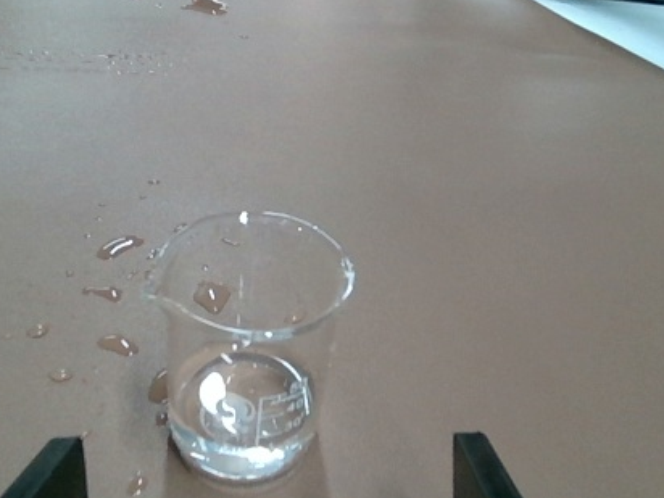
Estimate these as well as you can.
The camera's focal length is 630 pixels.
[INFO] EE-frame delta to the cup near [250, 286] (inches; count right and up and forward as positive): (-0.5, +0.9, +3.3)
